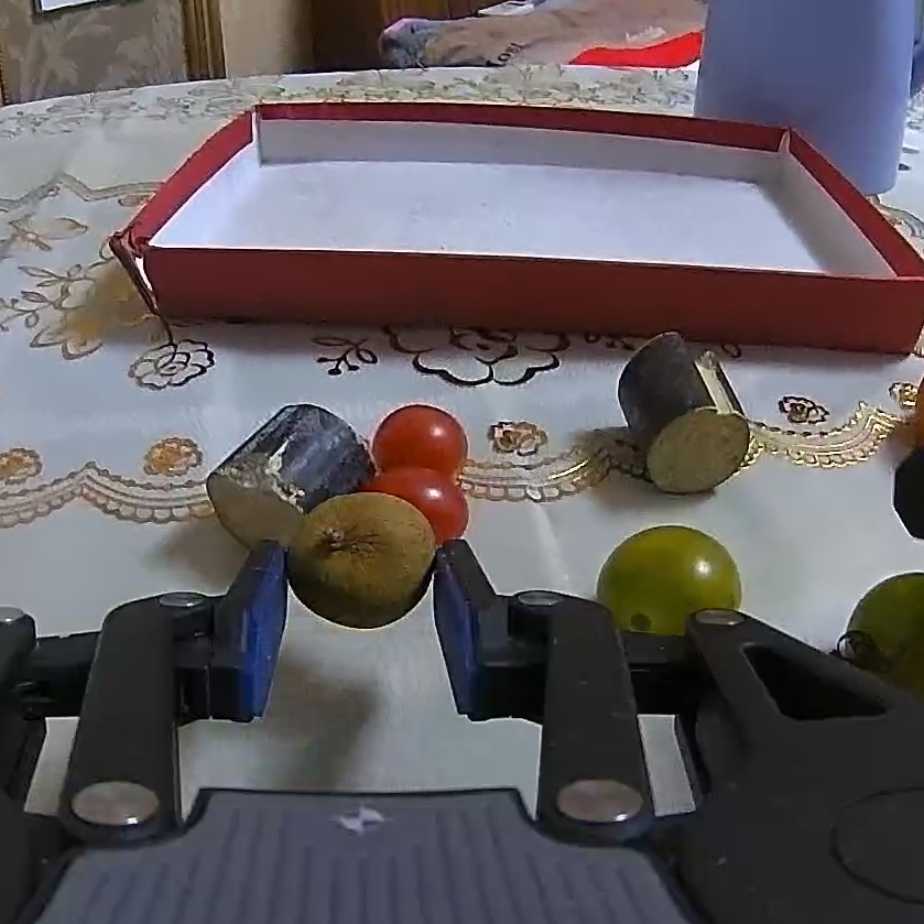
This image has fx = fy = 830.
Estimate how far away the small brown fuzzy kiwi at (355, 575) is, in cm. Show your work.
Real size ~ 2.6 cm
Edge pixels: (344, 626), (375, 492)
Apparent size = sqrt((375 - 344)**2 + (626 - 492)**2) = 138 px
Depth = focal length * real size / apparent size = 830 * 2.6 / 138 = 15.6 cm
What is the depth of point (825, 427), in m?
0.254
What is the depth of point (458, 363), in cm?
29.3
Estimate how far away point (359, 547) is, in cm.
14.9
